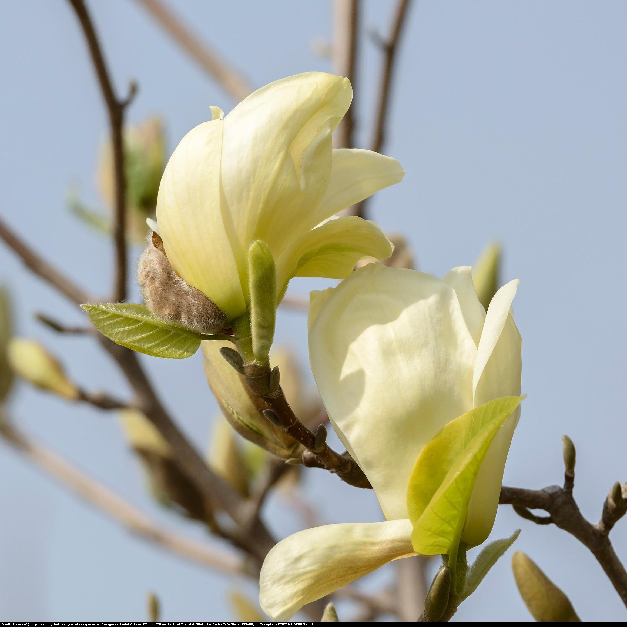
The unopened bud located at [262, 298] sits 33.6 cm from the camera.
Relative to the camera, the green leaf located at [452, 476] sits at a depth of 32.9 cm.
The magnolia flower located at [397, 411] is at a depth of 33.8 cm.
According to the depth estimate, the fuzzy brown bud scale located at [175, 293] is 34.8 cm from the camera.
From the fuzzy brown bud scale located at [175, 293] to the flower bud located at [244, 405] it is 4.7 cm.
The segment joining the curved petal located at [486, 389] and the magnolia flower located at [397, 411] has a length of 2.7 cm.
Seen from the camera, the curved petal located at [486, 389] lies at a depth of 34.0 cm.
